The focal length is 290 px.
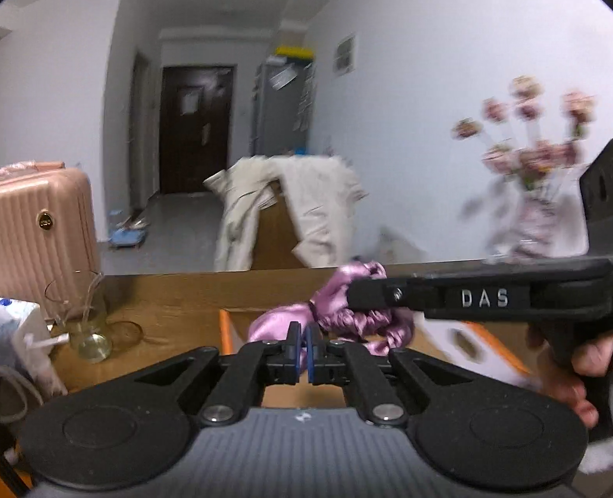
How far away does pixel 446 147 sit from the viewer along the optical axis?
1073mm

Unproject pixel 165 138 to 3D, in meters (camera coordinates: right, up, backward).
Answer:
(-2.157, 1.710, -3.874)

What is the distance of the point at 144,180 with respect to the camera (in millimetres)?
3527

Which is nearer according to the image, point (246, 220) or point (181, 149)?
point (246, 220)

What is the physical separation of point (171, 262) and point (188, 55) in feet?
11.038

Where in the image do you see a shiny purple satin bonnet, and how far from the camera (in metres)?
[356,320], 0.168 metres

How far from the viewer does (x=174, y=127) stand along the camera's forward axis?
3.855 m

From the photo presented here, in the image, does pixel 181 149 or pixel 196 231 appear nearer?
pixel 196 231

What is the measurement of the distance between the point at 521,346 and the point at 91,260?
2.543 ft

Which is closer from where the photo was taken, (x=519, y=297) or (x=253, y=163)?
(x=519, y=297)

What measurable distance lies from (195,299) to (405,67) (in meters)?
1.482

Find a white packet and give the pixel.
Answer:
(18, 332)

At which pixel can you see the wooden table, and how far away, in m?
(169, 297), 0.472 m

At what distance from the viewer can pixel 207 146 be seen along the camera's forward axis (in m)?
4.123

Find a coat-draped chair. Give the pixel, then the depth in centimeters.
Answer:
[290, 215], 109.5 centimeters

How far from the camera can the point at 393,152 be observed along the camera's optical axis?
57.88 inches

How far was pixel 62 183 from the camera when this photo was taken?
0.964 feet

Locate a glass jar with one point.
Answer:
[86,324]

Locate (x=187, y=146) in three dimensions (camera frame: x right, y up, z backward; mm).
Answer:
(-1828, 1597, -4027)

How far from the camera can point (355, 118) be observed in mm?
1874

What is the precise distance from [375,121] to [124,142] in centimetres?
256.1

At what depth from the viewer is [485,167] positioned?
0.879 meters
